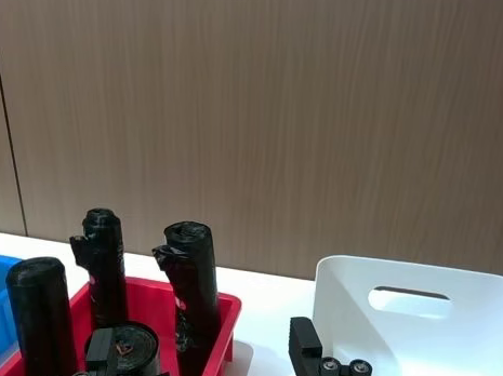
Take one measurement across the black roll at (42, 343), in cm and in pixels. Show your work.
Physical span ≈ 4.2 cm
Endpoints: (19, 347), (73, 340)
Span in the image = √((73 − 19)² + (347 − 340)²) = 54 px
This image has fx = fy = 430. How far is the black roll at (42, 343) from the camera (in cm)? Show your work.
Distance = focal length × physical span / span in the image = 430 × 4.2 / 54 = 33.4 cm
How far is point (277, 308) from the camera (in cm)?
56.4
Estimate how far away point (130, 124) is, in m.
0.625
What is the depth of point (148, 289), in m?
0.482
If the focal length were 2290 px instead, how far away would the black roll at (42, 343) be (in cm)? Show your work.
Distance = focal length × physical span / span in the image = 2290 × 4.2 / 54 = 178.1 cm
